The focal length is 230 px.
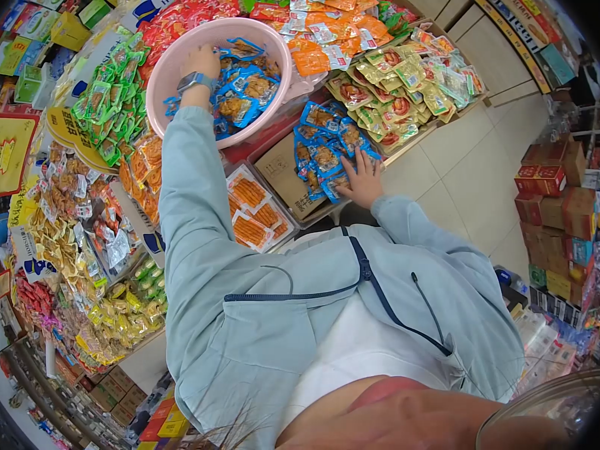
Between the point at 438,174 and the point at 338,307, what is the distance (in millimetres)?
1480

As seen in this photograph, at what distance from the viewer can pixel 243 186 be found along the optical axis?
60.2cm

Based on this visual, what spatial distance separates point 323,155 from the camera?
589mm

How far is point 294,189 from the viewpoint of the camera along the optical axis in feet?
2.105

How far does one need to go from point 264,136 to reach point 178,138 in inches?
13.60

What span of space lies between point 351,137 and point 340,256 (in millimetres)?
404

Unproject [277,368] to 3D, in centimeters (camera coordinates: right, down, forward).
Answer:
(-1.7, 11.5, 15.9)

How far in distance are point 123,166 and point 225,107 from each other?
13.86 inches

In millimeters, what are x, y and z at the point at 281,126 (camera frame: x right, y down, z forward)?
(-48, -278, 610)

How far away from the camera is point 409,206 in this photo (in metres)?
0.469

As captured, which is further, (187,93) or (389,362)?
(187,93)

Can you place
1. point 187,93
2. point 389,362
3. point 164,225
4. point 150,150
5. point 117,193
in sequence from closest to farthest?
1. point 389,362
2. point 164,225
3. point 187,93
4. point 150,150
5. point 117,193

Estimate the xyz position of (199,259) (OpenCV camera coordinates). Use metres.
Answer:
(-0.111, 0.038, 0.237)

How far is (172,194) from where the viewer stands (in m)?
0.282

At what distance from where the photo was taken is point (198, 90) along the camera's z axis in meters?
0.323

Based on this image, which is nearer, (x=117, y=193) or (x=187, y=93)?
(x=187, y=93)

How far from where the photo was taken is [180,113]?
307mm

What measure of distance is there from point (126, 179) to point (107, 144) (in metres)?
0.146

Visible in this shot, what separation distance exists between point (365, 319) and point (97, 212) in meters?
0.892

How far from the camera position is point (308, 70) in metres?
0.446

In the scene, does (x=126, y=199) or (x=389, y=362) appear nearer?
(x=389, y=362)

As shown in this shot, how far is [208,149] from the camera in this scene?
1.039 ft

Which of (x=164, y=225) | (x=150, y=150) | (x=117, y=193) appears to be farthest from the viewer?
(x=117, y=193)
